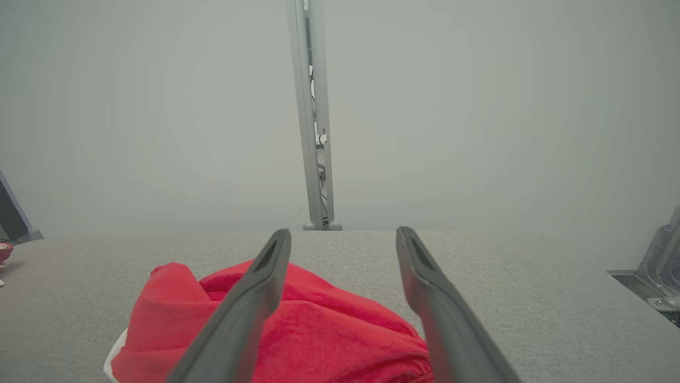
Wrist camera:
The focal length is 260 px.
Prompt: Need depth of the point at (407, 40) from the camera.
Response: 55.4 centimetres from the camera.

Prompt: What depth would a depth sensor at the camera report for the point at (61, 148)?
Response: I'd say 68.5 centimetres.

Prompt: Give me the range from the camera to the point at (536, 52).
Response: It's roughly 53.1 centimetres from the lens.

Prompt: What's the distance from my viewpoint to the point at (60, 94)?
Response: Depth: 63.0 centimetres.

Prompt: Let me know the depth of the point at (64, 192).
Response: The point at (64, 192) sits about 74.0 centimetres away.

